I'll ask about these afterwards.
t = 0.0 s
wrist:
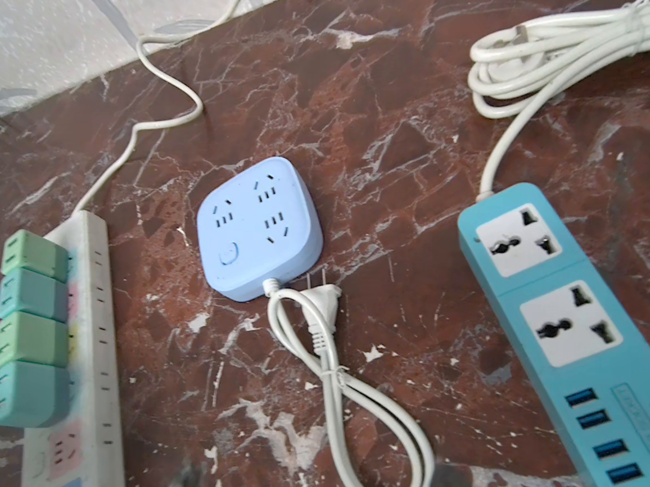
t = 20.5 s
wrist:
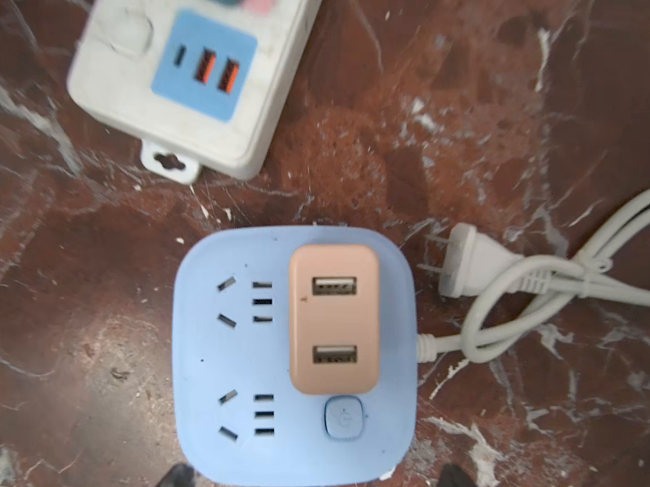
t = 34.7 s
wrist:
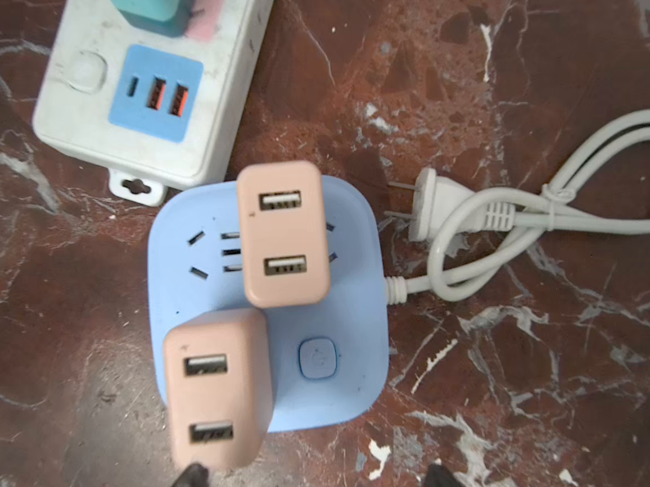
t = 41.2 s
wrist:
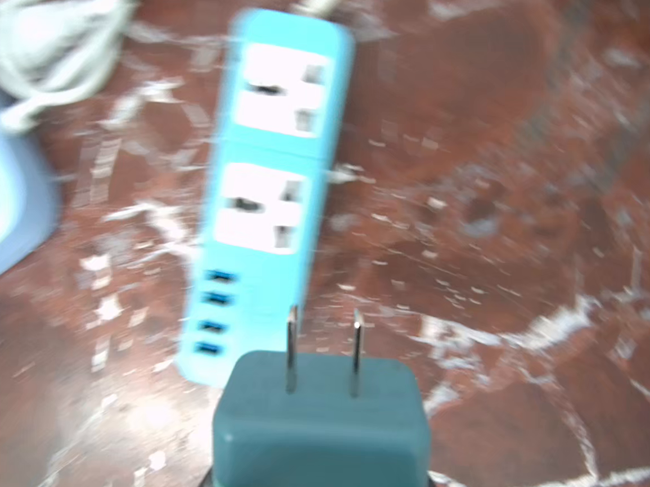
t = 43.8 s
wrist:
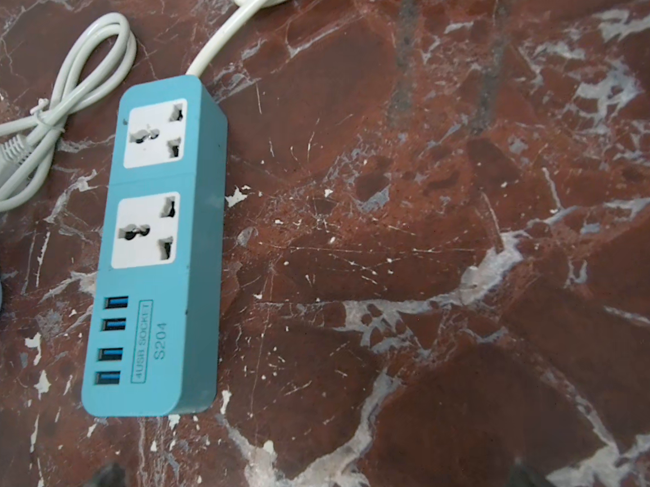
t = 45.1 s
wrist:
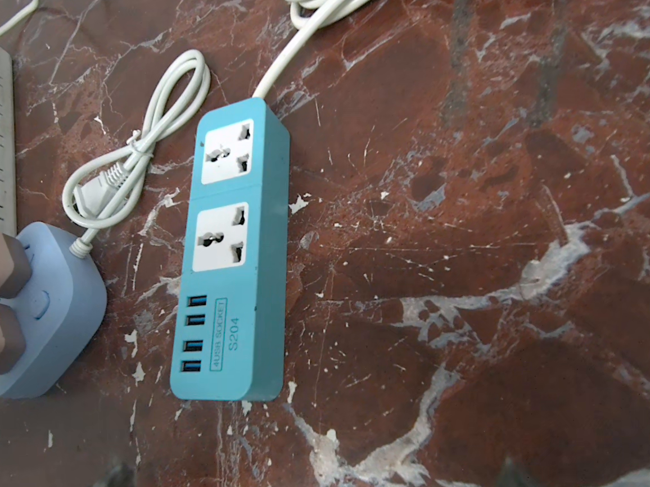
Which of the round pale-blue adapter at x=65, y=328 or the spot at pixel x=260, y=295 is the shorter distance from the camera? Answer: spot at pixel x=260, y=295
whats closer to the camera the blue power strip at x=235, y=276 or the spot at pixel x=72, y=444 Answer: blue power strip at x=235, y=276
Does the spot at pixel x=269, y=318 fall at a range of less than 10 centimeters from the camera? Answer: no
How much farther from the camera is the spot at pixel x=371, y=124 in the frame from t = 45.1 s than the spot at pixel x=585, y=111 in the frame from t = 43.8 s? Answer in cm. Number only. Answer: 4.0
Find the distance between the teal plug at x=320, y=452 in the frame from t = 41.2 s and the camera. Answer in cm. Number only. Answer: 6.6
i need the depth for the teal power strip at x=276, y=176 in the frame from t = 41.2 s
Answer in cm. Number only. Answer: 17.1
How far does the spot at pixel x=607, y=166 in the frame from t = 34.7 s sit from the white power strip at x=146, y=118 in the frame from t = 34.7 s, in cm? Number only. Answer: 21.6
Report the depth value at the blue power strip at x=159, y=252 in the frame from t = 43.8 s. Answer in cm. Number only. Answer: 17.4
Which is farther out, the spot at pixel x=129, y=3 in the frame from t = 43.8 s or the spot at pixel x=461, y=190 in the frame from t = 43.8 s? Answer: spot at pixel x=129, y=3 in the frame from t = 43.8 s
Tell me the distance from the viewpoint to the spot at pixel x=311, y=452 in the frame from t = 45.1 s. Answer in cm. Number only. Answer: 18.2
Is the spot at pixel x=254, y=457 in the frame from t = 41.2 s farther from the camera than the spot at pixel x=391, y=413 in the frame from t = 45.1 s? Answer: no
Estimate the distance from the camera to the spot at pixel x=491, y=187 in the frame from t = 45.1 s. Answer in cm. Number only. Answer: 19.1
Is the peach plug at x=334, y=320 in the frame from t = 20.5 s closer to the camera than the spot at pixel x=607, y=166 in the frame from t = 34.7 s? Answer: yes
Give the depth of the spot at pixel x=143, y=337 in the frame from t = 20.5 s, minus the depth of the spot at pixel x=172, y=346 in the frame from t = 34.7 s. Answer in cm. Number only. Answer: 6.9
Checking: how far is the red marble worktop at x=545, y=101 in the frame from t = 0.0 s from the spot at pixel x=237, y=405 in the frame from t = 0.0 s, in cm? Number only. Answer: 29.5
